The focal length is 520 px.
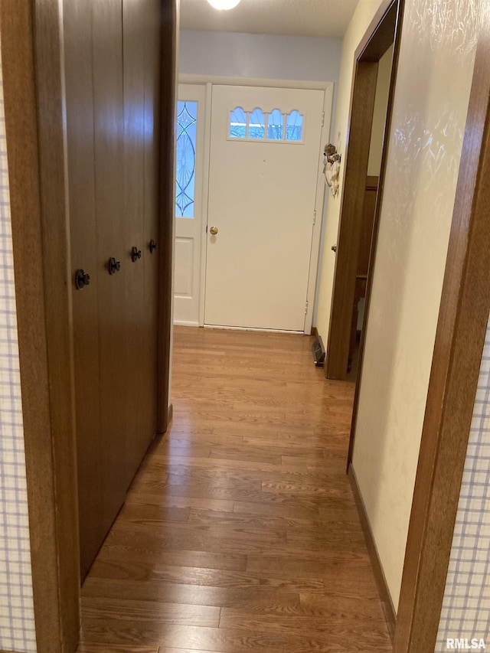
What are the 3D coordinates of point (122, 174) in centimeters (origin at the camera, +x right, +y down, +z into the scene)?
(-39, -48, 165)

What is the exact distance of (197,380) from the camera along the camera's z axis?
3.20 m

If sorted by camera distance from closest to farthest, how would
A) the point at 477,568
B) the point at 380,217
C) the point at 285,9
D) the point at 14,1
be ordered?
the point at 14,1, the point at 477,568, the point at 380,217, the point at 285,9

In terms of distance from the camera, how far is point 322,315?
13.1 ft

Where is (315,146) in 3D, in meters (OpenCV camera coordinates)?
(0.54, -1.40, 4.02)

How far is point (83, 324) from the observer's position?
1.39 meters

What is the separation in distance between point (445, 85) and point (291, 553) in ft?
4.89

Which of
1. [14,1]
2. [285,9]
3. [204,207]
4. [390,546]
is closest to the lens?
[14,1]

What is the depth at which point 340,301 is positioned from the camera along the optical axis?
11.0 feet

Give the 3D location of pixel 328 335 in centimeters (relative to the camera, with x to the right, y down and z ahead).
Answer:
(56, 6, 352)

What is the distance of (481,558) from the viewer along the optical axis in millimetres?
1207

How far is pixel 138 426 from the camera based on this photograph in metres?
2.10

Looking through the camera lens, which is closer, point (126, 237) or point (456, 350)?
point (456, 350)

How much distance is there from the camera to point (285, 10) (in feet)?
11.1

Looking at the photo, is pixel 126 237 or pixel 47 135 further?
pixel 126 237

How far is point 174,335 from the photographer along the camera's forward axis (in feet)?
13.4

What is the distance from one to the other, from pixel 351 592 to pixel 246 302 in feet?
9.76

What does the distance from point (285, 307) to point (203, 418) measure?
187 cm

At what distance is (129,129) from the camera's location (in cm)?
168

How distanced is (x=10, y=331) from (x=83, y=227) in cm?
38

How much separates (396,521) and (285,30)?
138 inches

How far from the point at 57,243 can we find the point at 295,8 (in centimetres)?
304

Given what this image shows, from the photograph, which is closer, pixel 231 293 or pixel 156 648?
pixel 156 648
